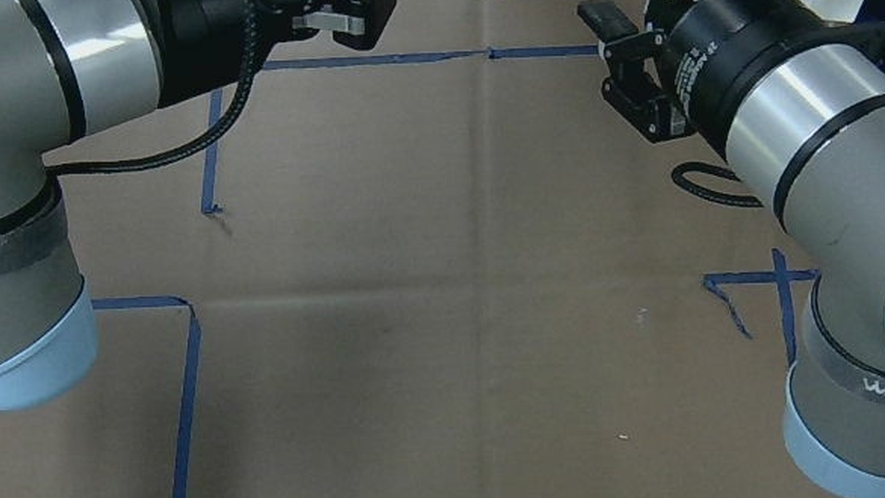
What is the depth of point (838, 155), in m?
0.426
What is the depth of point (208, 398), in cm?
85.9
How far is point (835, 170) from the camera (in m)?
0.426
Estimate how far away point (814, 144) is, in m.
0.435
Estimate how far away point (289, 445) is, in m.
0.838
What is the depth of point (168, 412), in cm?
85.7
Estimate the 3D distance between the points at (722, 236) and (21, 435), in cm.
60.2
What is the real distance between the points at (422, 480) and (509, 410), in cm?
8.8
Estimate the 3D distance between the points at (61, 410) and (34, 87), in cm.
46.6
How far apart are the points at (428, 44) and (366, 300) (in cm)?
26.6
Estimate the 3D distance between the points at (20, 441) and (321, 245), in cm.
29.2
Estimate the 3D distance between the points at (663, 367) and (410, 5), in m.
0.429
